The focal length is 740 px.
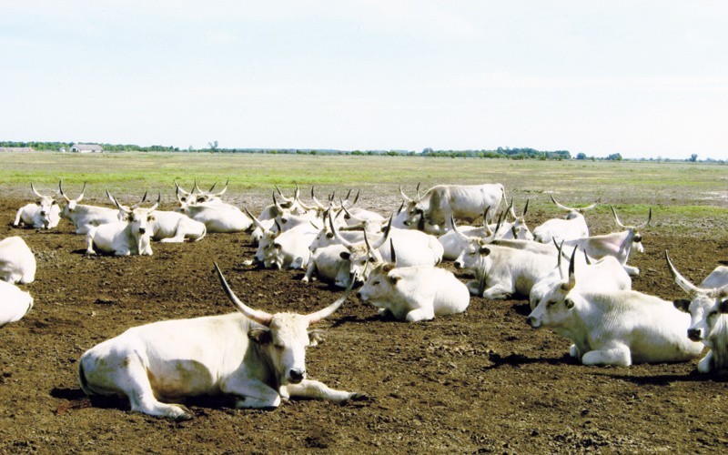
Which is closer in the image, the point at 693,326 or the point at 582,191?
the point at 693,326

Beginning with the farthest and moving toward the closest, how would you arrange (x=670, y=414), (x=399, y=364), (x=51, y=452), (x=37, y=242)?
1. (x=37, y=242)
2. (x=399, y=364)
3. (x=670, y=414)
4. (x=51, y=452)

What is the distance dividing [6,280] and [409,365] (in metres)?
8.20

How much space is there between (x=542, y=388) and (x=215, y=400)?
3531 mm

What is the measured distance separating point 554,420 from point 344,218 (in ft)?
45.7

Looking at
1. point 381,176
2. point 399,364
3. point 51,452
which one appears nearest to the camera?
point 51,452

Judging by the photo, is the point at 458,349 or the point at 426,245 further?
the point at 426,245

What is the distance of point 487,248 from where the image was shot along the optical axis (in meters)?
13.5

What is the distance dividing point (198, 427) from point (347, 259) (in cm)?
716

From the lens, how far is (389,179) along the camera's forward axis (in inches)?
2127

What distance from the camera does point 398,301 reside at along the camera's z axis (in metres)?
11.3

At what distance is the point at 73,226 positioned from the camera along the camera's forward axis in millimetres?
23125

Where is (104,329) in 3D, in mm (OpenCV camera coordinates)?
(-3593, 1416, 10195)

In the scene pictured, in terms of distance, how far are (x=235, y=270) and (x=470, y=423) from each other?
936 centimetres

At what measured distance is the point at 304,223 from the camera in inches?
732

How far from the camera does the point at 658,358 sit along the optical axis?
902 centimetres

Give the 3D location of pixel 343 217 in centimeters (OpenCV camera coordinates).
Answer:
(-57, -29, 2059)

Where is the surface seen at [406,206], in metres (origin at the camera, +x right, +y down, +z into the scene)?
(1.31, -0.66, 22.83)

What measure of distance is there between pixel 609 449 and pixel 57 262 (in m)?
13.2

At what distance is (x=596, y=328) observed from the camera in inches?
356

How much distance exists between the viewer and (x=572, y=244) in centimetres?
1609

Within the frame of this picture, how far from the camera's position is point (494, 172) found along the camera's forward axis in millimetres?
71625

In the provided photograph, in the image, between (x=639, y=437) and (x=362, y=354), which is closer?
(x=639, y=437)
